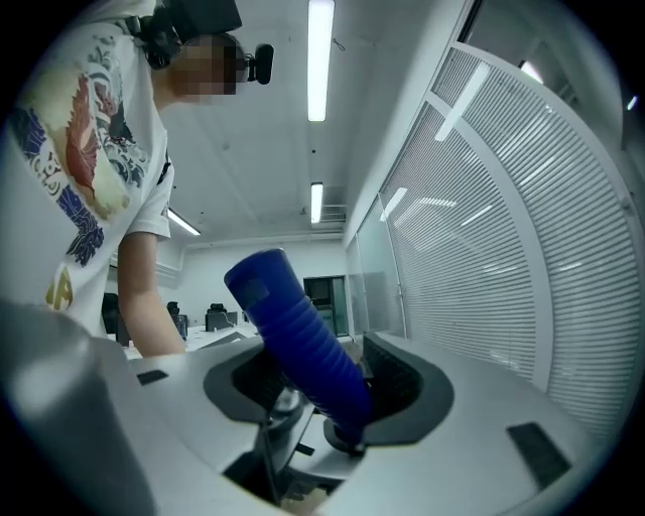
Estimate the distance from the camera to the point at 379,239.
Maybe 2.01 m.
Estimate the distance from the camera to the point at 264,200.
Maybe 3.47 m.
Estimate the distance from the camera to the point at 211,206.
Maybe 3.18 m.
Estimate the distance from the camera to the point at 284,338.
Maybe 0.06 m.
